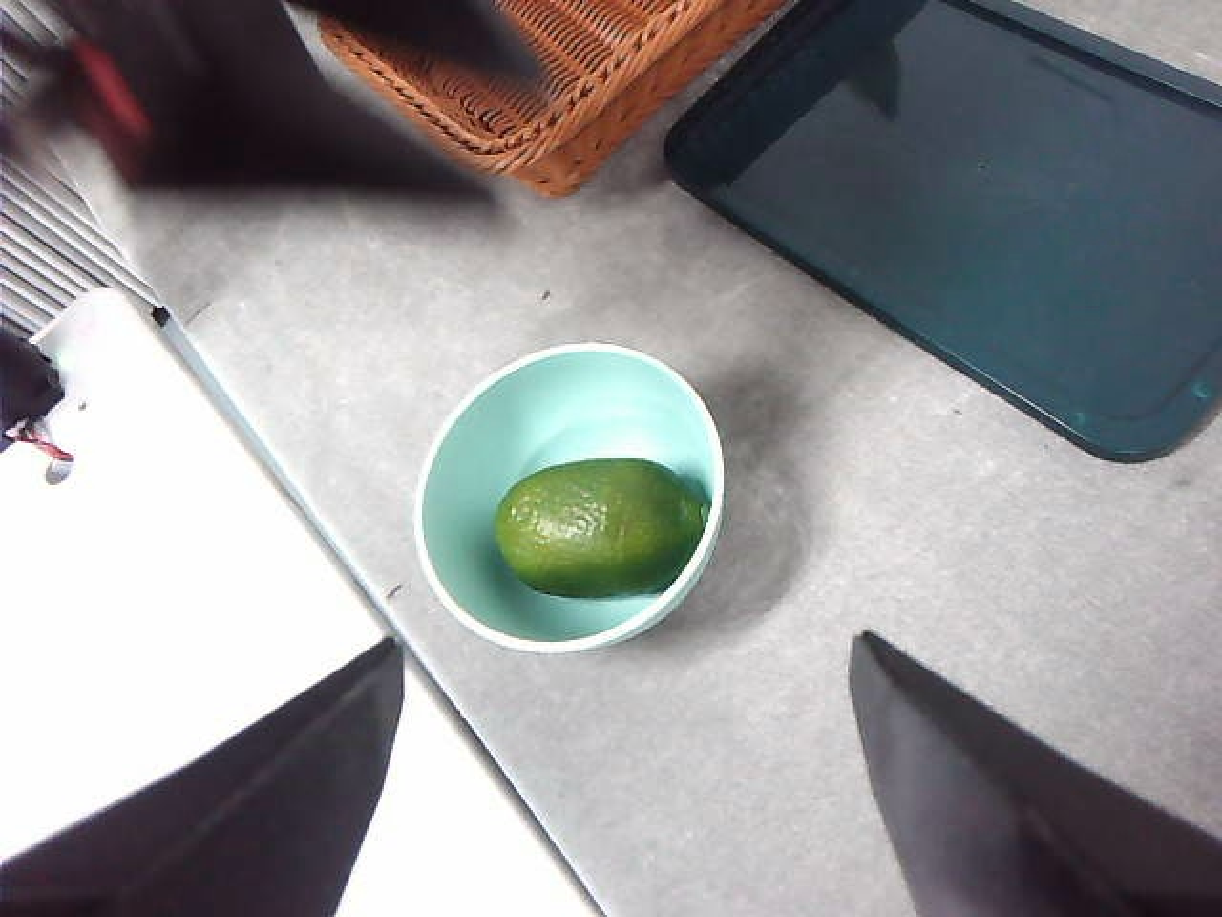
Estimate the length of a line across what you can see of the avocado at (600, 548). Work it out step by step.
Real span ≈ 5.2 cm
Opposite edges: (600, 459), (600, 597)
Apparent span = 597 − 459 = 138 px
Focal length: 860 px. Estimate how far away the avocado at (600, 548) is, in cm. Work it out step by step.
Distance from the camera = focal length × real span ÷ apparent span = 860 × 5.2 ÷ 138 = 32.4 cm
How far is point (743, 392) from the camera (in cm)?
37.3
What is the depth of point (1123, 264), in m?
0.342
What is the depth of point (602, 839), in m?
0.317
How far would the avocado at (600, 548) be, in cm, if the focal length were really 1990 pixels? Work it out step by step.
Distance from the camera = focal length × real span ÷ apparent span = 1990 × 5.2 ÷ 138 = 75.0 cm
